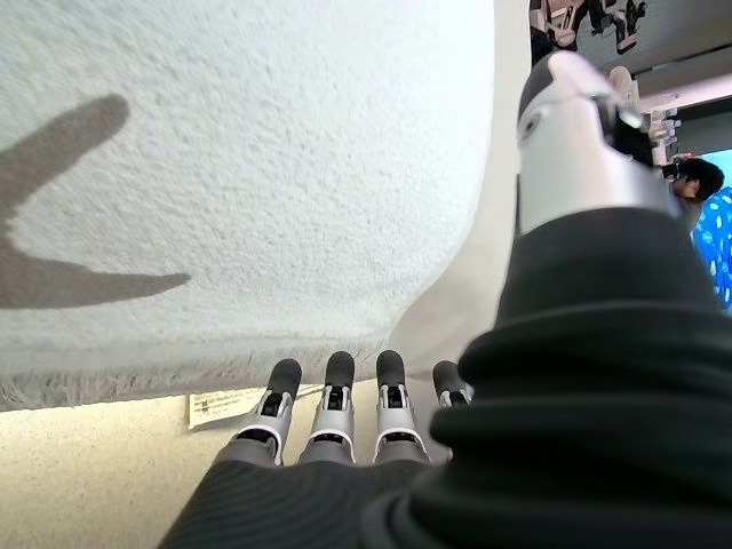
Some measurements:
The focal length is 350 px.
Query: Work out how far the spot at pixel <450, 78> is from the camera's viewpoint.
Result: 27.4 centimetres
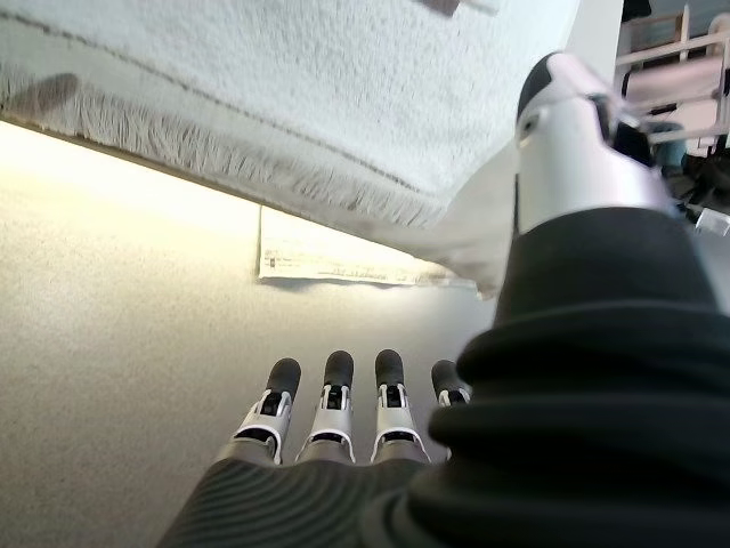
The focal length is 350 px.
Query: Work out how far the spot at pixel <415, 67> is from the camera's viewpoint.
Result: 31.7 centimetres
